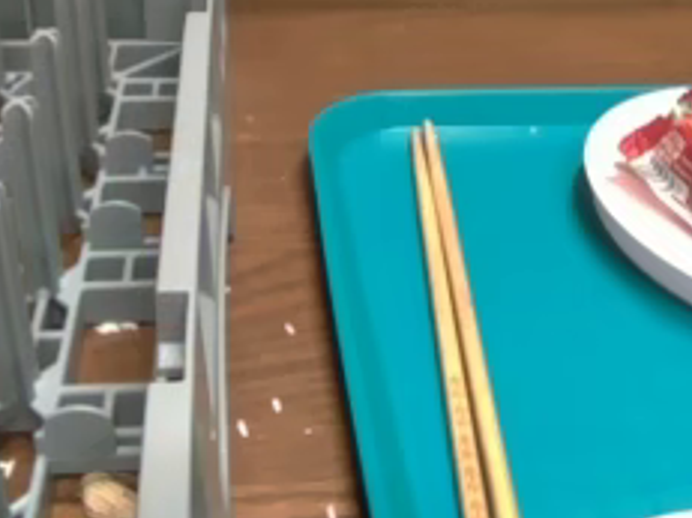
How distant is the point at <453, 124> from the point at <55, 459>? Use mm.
I'd say 271 mm.
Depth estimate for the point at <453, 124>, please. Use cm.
I'd say 48.7 cm.
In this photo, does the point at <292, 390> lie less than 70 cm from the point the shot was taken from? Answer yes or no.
yes
